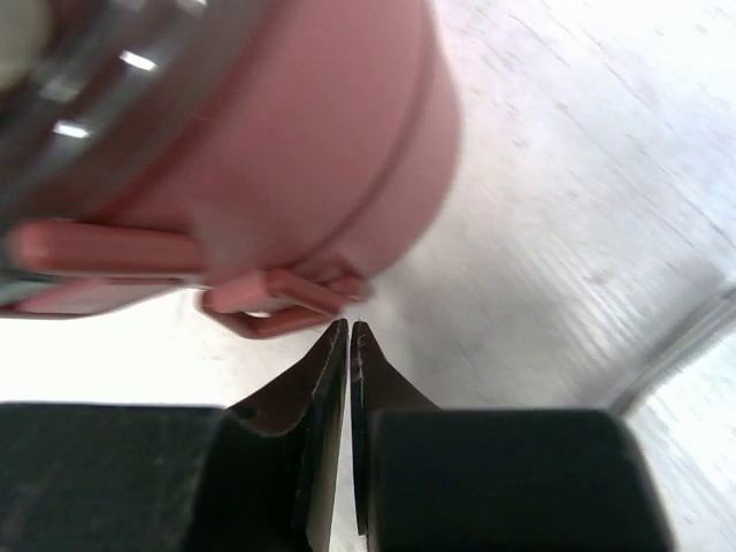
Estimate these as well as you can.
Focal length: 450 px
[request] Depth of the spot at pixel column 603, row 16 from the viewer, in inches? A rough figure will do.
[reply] Around 7 inches.
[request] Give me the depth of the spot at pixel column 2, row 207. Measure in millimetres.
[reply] Around 67 millimetres.
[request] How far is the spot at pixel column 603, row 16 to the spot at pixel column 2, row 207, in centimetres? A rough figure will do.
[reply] Around 21 centimetres.
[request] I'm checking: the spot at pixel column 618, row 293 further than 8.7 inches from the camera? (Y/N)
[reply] N.
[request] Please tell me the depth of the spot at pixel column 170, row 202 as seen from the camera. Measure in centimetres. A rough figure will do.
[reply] Around 8 centimetres.
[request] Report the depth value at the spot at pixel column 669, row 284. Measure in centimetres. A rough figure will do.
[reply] Around 16 centimetres.
